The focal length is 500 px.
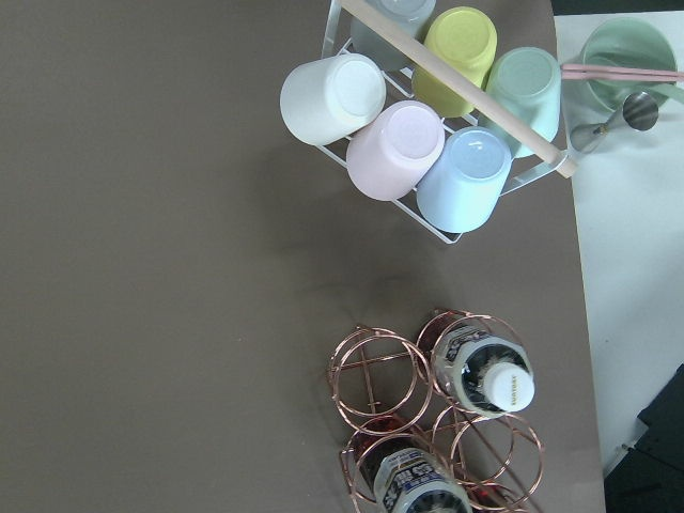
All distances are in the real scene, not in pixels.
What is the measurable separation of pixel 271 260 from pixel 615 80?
49.9 centimetres

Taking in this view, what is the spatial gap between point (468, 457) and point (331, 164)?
36.4 cm

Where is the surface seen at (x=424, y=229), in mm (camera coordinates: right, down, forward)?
(94, -34, 566)

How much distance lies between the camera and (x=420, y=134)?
0.404 m

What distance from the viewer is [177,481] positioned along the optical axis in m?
0.523

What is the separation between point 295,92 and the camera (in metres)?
0.443

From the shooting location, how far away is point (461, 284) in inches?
22.31

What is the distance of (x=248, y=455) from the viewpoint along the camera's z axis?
1.747ft

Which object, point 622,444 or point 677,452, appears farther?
point 622,444

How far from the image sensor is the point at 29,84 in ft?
1.740

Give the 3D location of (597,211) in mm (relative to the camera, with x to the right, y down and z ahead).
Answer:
(358, -68, 697)

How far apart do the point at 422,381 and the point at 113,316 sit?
342 millimetres

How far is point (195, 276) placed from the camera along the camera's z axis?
1.762ft

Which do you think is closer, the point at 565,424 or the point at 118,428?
the point at 118,428

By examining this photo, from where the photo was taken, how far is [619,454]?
2.192ft

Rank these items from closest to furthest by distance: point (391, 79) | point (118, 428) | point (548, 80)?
point (548, 80)
point (118, 428)
point (391, 79)

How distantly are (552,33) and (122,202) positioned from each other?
530 mm

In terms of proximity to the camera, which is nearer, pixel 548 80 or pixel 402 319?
pixel 548 80

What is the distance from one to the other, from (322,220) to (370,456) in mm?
251

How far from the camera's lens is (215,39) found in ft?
1.816

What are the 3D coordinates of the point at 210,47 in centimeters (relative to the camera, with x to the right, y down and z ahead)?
(-14.7, -23.6, 55.2)

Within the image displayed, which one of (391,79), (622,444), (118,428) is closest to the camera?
(118,428)

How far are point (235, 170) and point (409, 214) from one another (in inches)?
7.89
